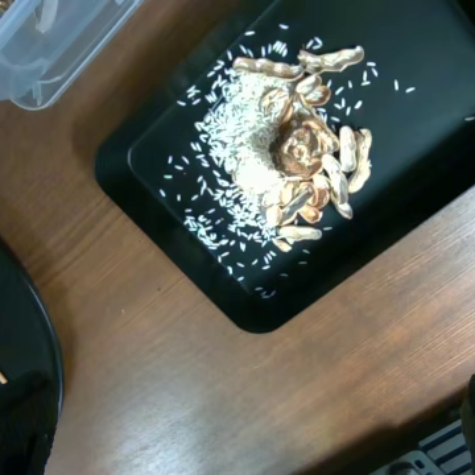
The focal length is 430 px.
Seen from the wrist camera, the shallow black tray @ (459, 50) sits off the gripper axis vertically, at 7cm up.
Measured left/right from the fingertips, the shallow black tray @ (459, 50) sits 14cm right.
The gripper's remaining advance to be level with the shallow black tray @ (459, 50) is 24cm.
